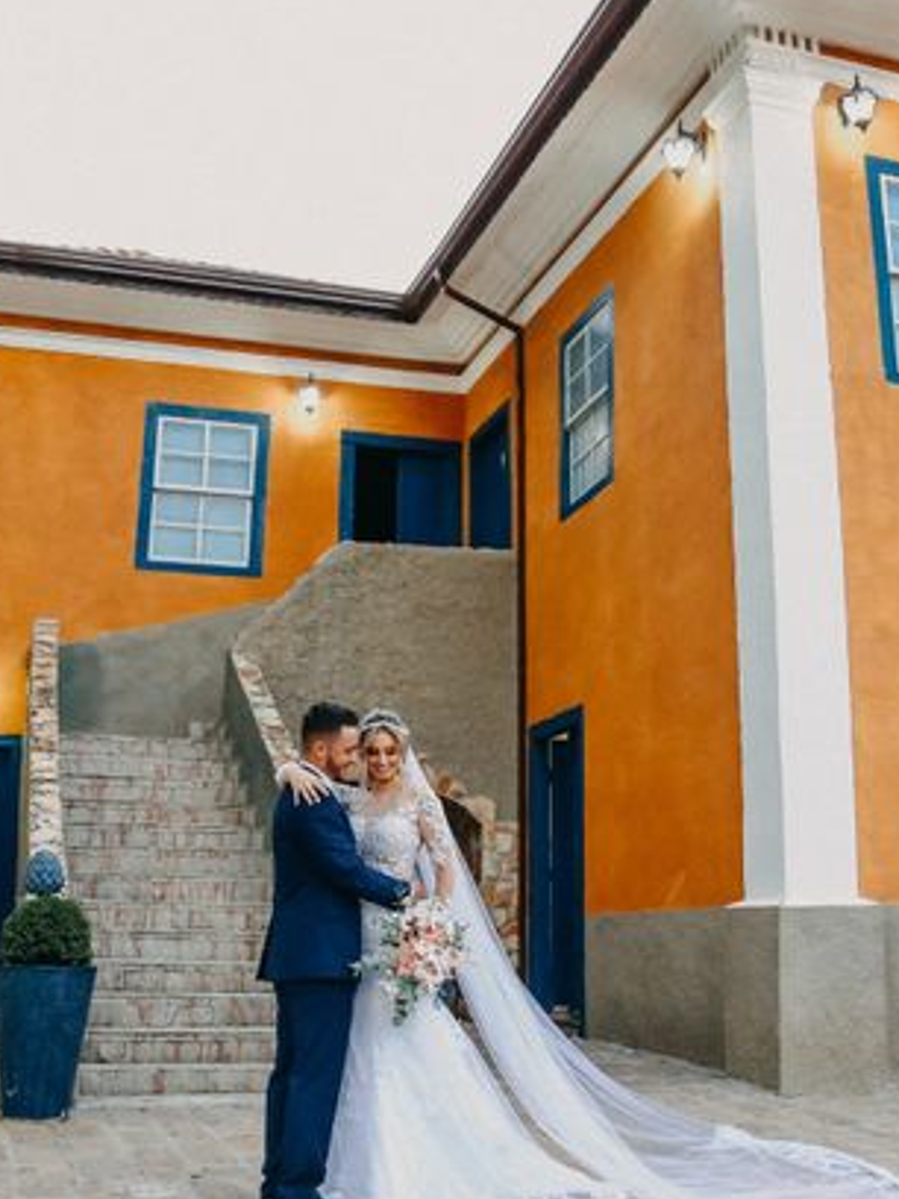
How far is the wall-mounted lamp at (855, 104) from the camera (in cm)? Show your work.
Endpoints: (874, 89), (843, 126)
Actual size ≈ 30.2 cm
Apparent size = √((874 − 843)² + (126 − 89)²) = 48 px
Focal length ≈ 1390 px
Distance from the camera = focal length × actual size / apparent size = 1390 × 30.2 / 48 = 874.5 cm
